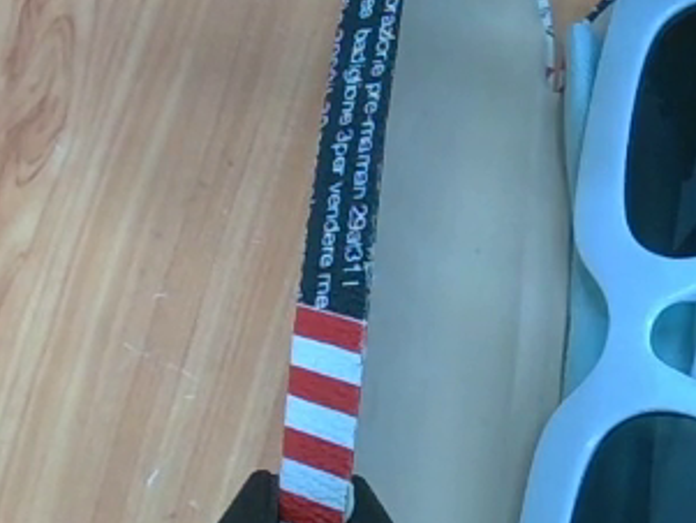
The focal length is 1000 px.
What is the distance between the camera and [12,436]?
0.766 ft

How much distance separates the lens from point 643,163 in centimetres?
16.9

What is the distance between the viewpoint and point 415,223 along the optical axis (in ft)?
0.487

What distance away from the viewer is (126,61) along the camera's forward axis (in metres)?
0.256

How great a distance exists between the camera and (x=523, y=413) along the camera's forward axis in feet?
0.538

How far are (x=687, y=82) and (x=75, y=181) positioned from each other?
14.6 cm

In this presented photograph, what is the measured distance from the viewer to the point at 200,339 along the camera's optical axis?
22.5 cm

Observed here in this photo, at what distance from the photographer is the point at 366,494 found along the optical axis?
128mm

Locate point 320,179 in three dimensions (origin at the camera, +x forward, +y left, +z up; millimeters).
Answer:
(135, 4, 11)

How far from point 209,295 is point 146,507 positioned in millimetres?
50

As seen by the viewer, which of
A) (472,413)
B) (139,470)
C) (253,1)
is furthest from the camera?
(253,1)

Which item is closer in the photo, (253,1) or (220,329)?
(220,329)

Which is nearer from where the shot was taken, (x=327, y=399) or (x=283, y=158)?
(x=327, y=399)

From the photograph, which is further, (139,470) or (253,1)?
(253,1)

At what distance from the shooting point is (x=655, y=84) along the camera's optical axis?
175mm

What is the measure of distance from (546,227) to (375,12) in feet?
0.184

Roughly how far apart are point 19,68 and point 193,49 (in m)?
0.052

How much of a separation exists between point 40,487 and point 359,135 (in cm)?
13.7

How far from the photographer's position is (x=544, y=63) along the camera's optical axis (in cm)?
19.0

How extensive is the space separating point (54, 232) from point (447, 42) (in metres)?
0.127

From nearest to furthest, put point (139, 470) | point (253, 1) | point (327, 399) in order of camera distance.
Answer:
point (327, 399) → point (139, 470) → point (253, 1)

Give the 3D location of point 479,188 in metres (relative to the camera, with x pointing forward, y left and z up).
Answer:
(0.166, -0.021, 0.011)

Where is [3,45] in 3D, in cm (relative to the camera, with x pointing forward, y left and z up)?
(27.1, 9.3, 5.7)
